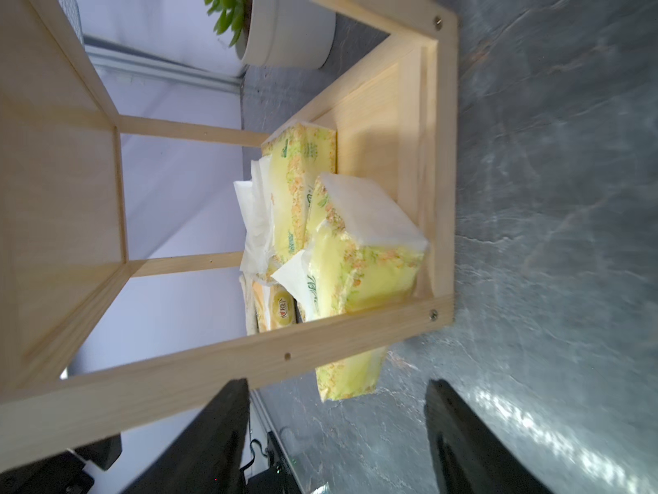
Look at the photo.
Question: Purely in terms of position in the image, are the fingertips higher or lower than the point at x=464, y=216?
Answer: lower

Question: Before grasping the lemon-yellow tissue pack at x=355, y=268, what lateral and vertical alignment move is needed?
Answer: right: 0.010 m, then up: 0.013 m

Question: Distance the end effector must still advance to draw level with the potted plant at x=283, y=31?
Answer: 0.234 m

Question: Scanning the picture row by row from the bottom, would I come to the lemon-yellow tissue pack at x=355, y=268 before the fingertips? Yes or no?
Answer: no

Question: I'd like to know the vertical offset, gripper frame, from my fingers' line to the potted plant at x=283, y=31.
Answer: up: 0.132 m

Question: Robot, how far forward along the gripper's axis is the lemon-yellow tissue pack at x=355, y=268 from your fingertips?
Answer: 0.058 m

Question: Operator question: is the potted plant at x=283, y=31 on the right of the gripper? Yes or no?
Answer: no

